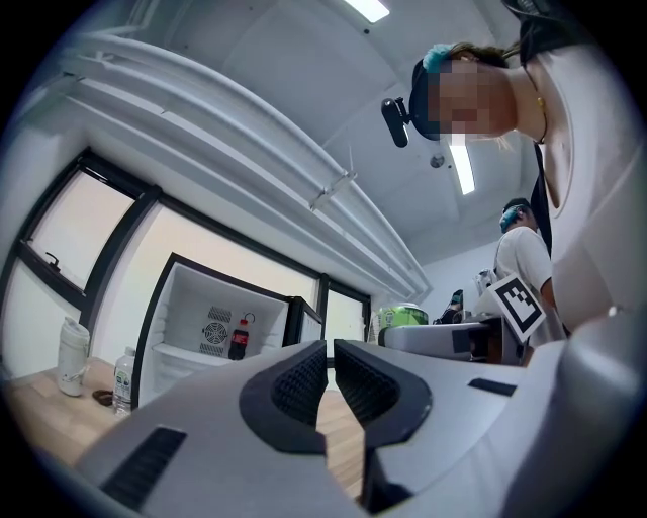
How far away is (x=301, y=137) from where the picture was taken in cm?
69.3

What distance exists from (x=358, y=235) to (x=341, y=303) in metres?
0.81

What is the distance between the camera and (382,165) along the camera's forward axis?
6.097 feet

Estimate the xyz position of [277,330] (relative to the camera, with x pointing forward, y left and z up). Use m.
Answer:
(0.482, 0.163, -0.239)

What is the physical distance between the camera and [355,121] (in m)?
1.41

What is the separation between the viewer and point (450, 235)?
2.44 meters

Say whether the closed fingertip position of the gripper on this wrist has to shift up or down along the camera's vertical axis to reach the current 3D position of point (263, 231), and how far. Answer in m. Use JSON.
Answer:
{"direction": "up", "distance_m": 0.275}

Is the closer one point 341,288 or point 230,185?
point 230,185

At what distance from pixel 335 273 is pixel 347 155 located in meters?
1.56

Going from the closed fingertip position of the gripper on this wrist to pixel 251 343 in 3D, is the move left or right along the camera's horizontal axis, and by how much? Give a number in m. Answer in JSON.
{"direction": "left", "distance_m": 0.304}

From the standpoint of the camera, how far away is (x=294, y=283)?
1.42 meters

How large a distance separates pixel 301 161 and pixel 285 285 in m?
1.01

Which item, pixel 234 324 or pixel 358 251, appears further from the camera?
pixel 358 251

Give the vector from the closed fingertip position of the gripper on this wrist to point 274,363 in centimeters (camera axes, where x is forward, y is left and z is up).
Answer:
(-4.0, 3.5, -0.2)

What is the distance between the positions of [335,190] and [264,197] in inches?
21.22

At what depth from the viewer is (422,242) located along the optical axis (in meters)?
2.83

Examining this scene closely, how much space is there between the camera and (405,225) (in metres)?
2.77

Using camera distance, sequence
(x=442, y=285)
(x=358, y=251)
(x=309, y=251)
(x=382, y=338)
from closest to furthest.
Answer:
1. (x=382, y=338)
2. (x=309, y=251)
3. (x=358, y=251)
4. (x=442, y=285)

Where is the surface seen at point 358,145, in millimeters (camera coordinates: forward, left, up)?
(1655, -424, 1479)

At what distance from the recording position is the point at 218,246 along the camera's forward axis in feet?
3.37

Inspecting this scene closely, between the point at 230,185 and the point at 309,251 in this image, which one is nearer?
the point at 230,185

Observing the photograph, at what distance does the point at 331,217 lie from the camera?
119.3 cm

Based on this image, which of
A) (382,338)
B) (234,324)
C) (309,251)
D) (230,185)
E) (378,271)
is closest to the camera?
(382,338)

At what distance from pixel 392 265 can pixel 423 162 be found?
1552 millimetres

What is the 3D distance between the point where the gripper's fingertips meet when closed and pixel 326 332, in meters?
1.45

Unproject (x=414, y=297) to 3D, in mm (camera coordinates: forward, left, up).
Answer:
(2521, -1645, -686)

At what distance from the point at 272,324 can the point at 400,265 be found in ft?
5.66
